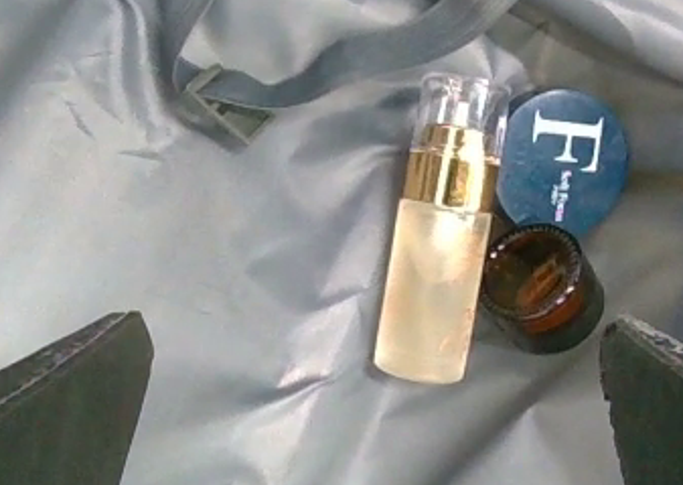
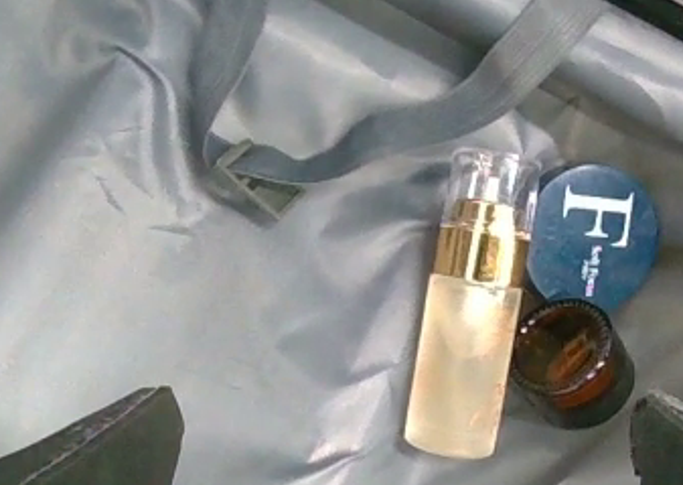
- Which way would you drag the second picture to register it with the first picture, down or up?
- Up
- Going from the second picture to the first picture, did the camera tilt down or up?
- Down
